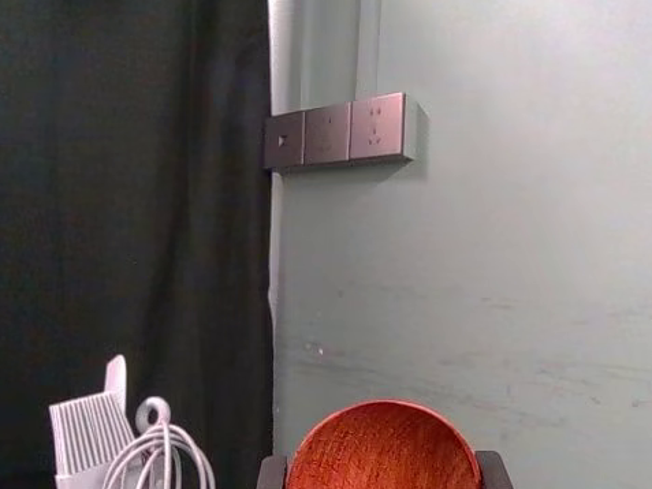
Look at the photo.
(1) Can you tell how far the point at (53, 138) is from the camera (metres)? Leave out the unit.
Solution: 0.745
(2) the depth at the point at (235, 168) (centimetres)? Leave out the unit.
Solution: 88.8
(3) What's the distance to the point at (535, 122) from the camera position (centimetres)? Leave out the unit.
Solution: 66.8
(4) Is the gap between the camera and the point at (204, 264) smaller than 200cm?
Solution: yes
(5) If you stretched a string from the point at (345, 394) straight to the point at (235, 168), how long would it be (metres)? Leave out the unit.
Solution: 0.401
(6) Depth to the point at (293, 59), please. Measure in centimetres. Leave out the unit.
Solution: 90.7
